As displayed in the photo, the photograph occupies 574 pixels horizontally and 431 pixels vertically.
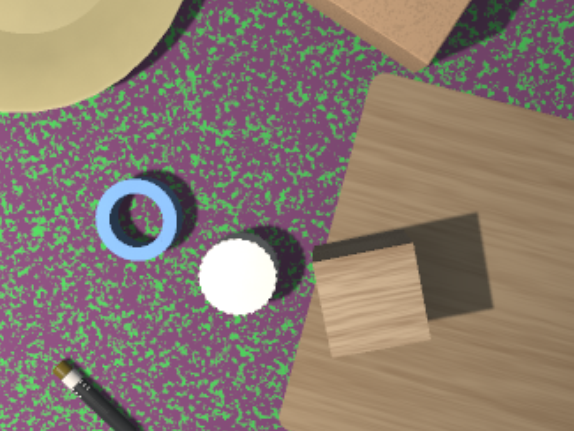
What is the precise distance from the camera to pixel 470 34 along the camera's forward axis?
0.427 meters

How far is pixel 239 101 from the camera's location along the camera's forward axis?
437 millimetres

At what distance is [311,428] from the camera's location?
45.9 centimetres

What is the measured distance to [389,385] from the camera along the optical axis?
0.454 m

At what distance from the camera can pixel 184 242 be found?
1.473ft

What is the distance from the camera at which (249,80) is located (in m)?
0.435

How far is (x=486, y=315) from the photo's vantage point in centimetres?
44.5

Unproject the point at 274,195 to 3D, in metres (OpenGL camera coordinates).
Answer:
(-0.008, 0.012, -0.443)

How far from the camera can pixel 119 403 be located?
464mm

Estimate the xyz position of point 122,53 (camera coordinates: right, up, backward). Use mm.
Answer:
(-92, 90, -417)
